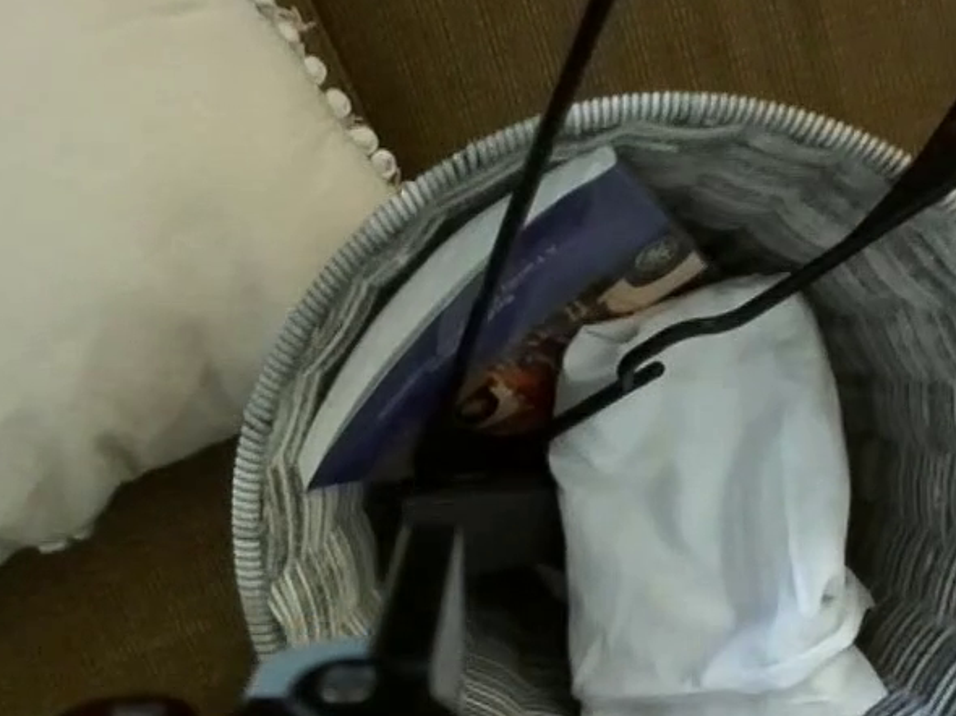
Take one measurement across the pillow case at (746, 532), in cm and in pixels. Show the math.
True size: about 12.1 cm
Endpoints: (566, 561), (850, 516)
Size in pixels = sqrt((850 - 566)^2 + (561 - 516)^2) = 288 px
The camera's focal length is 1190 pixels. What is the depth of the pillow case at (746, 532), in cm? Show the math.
Distance = focal length * true size / size in pixels = 1190 * 12.1 / 288 = 50.0 cm
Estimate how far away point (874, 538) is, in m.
0.516
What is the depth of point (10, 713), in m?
0.614
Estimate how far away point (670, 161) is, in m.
0.403
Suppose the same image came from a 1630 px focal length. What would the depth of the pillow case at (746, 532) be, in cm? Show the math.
Distance = focal length * true size / size in pixels = 1630 * 12.1 / 288 = 68.5 cm
